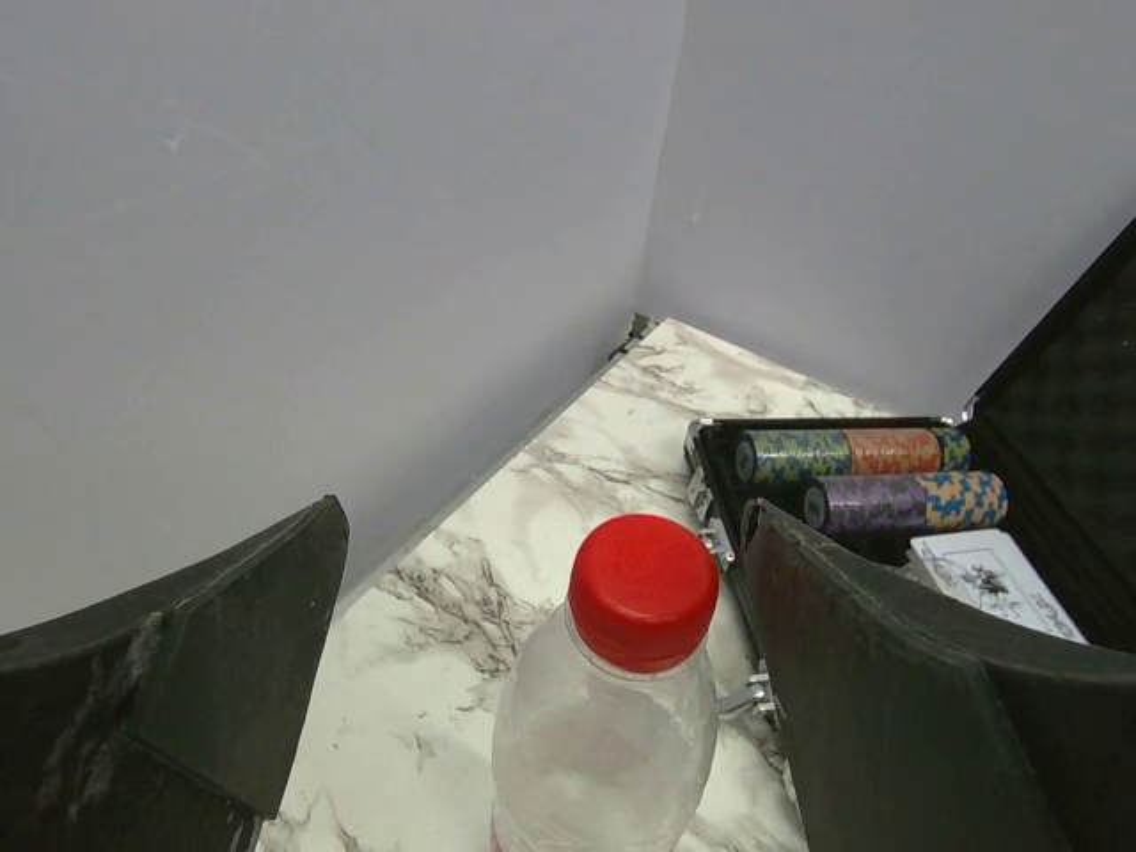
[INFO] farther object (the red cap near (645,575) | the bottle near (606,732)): the bottle
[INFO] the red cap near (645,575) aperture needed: 29 mm
